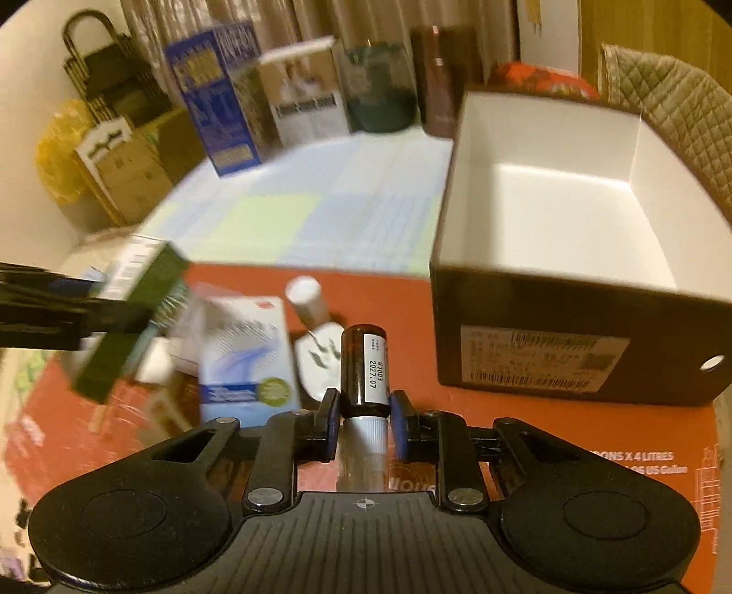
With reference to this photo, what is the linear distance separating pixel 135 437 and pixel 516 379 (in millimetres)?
322

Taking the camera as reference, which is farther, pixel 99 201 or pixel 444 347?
pixel 99 201

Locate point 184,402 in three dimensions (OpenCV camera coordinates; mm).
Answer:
(-161, 78, 274)

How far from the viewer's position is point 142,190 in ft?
3.504

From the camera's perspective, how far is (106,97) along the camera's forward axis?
3.676ft

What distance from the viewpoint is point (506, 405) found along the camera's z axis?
0.223m

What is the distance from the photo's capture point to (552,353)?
6.94 inches

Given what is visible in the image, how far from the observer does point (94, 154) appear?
1.020m

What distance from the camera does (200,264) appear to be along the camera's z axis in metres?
0.406

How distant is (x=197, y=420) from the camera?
0.853ft

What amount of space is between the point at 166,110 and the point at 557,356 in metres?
2.194

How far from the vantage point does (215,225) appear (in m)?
0.456

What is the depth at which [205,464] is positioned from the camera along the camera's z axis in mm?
64

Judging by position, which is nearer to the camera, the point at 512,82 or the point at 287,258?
the point at 287,258

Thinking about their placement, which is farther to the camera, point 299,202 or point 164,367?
point 299,202

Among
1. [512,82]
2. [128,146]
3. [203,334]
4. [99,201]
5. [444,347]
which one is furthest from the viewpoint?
[99,201]

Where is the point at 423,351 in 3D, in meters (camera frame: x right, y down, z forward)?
(0.048, 0.028, 0.267)

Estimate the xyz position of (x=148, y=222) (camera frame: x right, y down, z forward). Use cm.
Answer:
(-39.4, -17.2, 52.8)

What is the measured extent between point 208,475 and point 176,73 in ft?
1.980

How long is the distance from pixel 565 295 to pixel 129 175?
4.711 ft

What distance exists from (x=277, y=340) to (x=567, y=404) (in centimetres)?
21.8

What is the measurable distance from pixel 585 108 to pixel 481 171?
175 millimetres

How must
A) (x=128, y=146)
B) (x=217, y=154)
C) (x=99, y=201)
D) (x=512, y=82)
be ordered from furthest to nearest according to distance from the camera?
1. (x=99, y=201)
2. (x=128, y=146)
3. (x=217, y=154)
4. (x=512, y=82)
